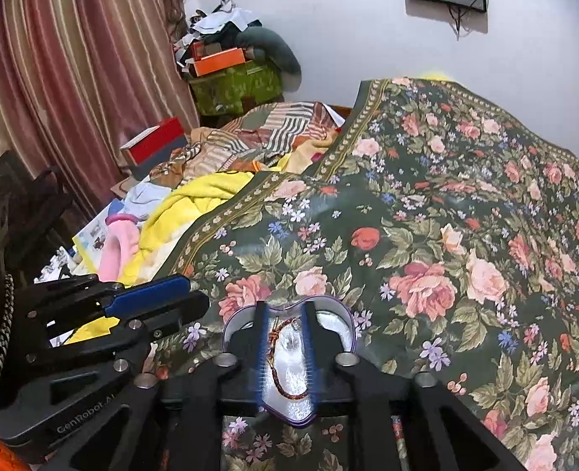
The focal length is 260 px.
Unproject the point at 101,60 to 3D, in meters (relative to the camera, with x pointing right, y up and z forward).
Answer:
(-1.147, 1.115, 0.993)

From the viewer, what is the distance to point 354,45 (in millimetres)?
1127

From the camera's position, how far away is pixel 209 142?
845mm

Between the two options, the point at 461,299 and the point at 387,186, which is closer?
the point at 461,299

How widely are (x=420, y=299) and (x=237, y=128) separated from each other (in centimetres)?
101.5

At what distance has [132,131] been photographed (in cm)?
137.1

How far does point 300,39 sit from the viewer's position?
125.6 centimetres

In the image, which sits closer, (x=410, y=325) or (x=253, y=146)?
(x=410, y=325)

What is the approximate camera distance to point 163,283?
0.477 ft

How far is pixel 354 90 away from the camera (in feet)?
4.432

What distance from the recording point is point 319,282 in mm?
243

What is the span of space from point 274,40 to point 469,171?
1.356m

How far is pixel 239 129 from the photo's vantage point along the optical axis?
994 mm

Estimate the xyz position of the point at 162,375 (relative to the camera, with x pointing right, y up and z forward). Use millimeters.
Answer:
(-116, -128, 191)

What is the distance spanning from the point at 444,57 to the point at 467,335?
54.19 inches

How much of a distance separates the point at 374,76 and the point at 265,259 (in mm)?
1420

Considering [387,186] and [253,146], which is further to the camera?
[253,146]
